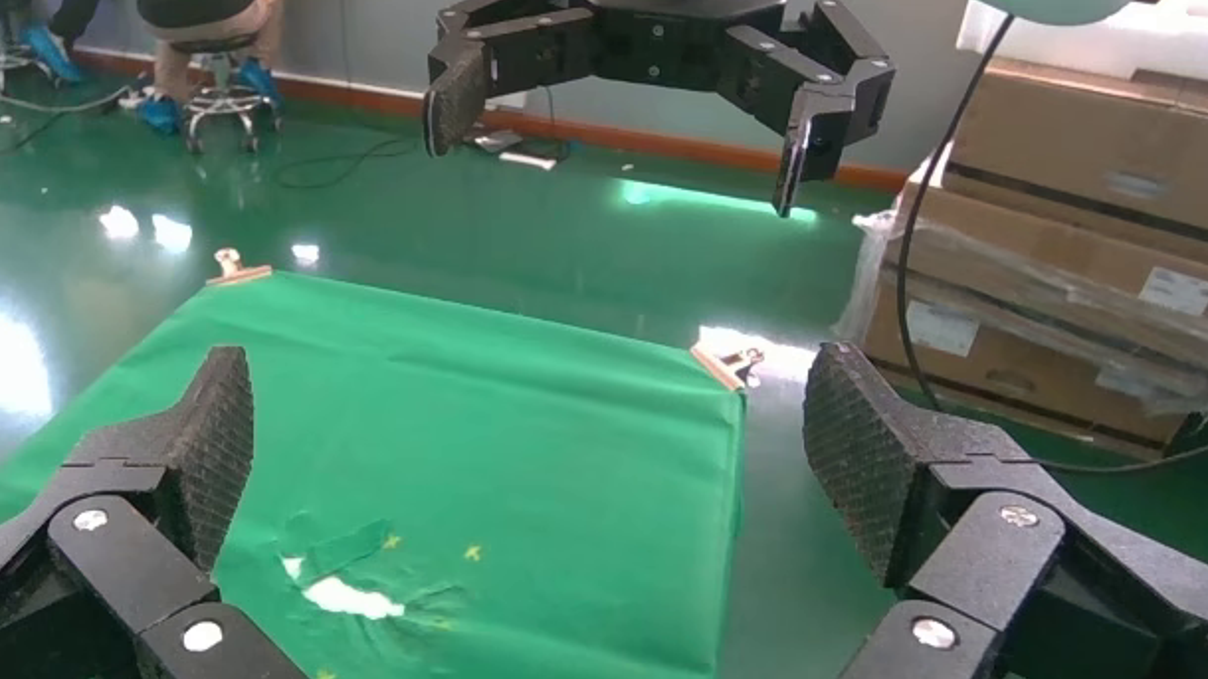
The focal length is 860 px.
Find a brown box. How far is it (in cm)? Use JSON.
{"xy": [1165, 165], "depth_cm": 160.7}
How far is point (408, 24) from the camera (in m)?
3.35
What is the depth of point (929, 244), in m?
1.86
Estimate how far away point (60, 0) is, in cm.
401.1
